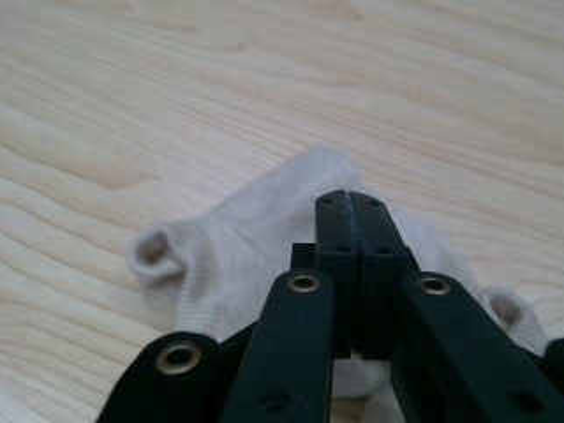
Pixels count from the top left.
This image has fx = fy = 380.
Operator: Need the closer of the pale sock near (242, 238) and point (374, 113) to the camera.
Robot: The pale sock near (242, 238).
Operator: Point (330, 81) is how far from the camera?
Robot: Approx. 195 mm.
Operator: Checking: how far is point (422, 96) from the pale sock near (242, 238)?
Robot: Approx. 124 mm.
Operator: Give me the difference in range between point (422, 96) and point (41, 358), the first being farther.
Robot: Approx. 64 mm.
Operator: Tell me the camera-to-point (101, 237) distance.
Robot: Approx. 148 mm.
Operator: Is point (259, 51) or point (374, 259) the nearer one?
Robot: Point (374, 259).
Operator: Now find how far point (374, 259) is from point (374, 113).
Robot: Approx. 124 mm.
